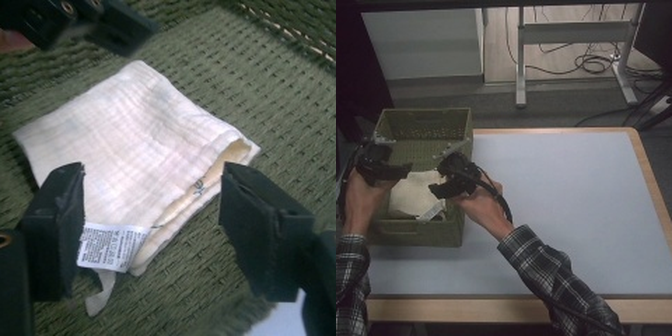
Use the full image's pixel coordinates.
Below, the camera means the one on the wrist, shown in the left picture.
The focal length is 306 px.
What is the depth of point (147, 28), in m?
0.151
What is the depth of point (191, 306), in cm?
19.3
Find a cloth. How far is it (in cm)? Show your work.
Location: (132, 150)
Edges: (52, 112), (177, 233)
Apparent size = sqrt((177 - 52)^2 + (233 - 112)^2) = 174 px
True size ≈ 13.8 cm
Distance from the camera = focal length * true size / apparent size = 306 * 13.8 / 174 = 24.3 cm
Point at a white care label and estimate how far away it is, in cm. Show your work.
Location: (111, 247)
Edges: (109, 269), (116, 226)
Apparent size = sqrt((116 - 109)^2 + (269 - 226)^2) = 44 px
True size ≈ 2.7 cm
Distance from the camera = focal length * true size / apparent size = 306 * 2.7 / 44 = 18.8 cm
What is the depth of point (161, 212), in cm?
20.3
